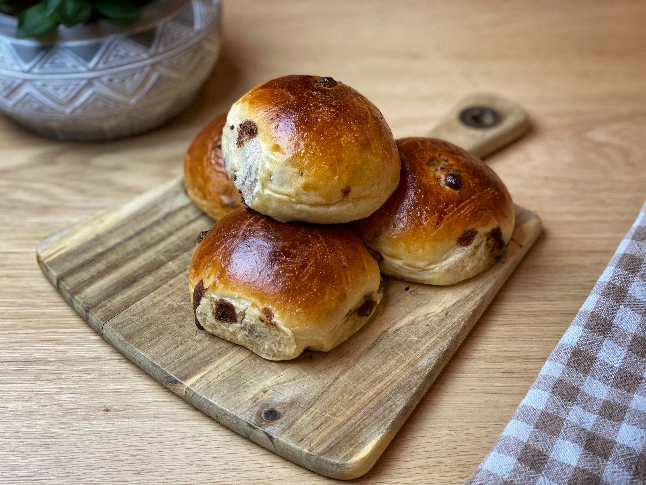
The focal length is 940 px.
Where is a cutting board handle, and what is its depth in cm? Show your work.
Pixel: (482, 124)
Edge pixels: (431, 131), (526, 119)
Span in the image = sqrt((526 - 431)**2 + (131 - 119)**2) = 96 px
Actual span ~ 6.1 cm
Depth = focal length * actual span / span in the image = 940 * 6.1 / 96 = 59.7 cm
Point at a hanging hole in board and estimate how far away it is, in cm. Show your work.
Pixel: (481, 117)
Edge pixels: (460, 116), (502, 118)
Span in the image = sqrt((502 - 460)**2 + (118 - 116)**2) = 42 px
Actual span ~ 2.7 cm
Depth = focal length * actual span / span in the image = 940 * 2.7 / 42 = 60.4 cm
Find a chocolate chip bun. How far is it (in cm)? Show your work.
Pixel: (282, 283)
Edge pixels: (189, 275), (380, 293)
Span in the image = sqrt((380 - 189)**2 + (293 - 275)**2) = 192 px
Actual span ~ 8.7 cm
Depth = focal length * actual span / span in the image = 940 * 8.7 / 192 = 42.6 cm
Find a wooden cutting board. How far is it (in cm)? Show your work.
Pixel: (254, 387)
Edge pixels: (61, 293), (468, 328)
Span in the image = sqrt((468 - 61)**2 + (328 - 293)**2) = 409 px
Actual span ~ 19.2 cm
Depth = focal length * actual span / span in the image = 940 * 19.2 / 409 = 44.1 cm
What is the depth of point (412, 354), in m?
0.435
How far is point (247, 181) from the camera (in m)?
0.426
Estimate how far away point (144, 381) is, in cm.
44.0
